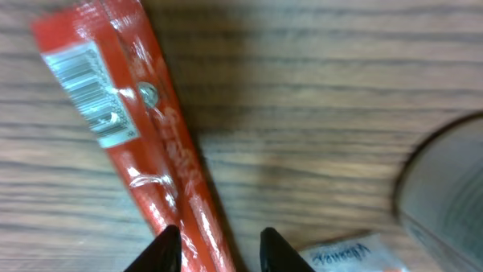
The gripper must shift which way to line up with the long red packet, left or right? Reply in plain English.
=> The lateral correction needed for the long red packet is to the left.
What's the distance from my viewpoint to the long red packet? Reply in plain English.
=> The long red packet has a depth from the camera of 7.7 cm.
